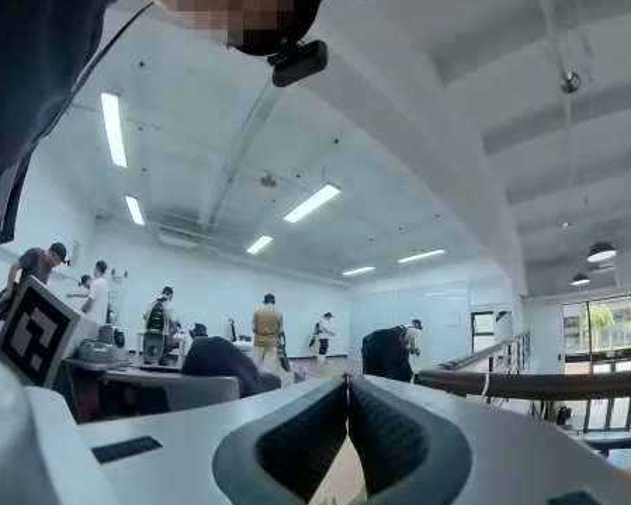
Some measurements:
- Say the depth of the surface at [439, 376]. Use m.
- about 0.68 m
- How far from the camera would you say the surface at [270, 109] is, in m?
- about 2.10 m
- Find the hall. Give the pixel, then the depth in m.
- [264, 328], 3.14 m
